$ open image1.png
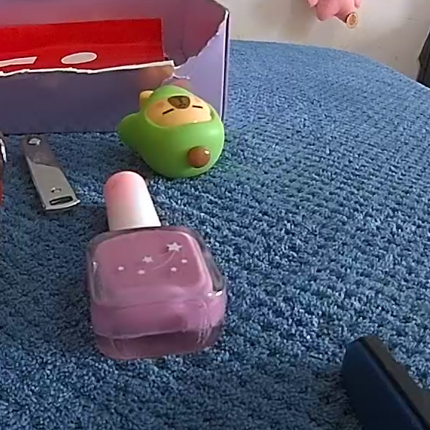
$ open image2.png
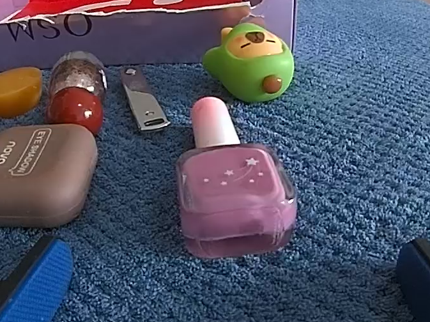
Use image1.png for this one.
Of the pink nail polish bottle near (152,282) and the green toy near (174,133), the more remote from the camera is the green toy.
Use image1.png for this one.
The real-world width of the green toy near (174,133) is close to 4 centimetres.
